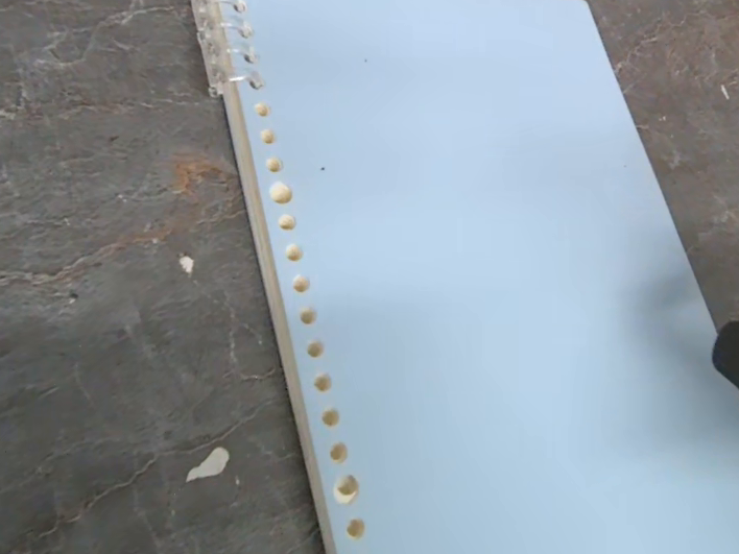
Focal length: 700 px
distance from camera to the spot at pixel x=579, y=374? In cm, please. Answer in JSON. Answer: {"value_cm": 26.0}
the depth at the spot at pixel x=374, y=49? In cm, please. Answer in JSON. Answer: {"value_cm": 26.5}
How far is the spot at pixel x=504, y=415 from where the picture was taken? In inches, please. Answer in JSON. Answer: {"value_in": 9.5}
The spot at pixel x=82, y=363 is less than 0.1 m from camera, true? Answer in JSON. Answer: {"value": false}
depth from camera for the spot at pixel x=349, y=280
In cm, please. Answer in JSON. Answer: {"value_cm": 23.1}
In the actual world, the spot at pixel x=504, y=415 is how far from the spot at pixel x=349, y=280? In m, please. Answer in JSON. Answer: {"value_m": 0.069}
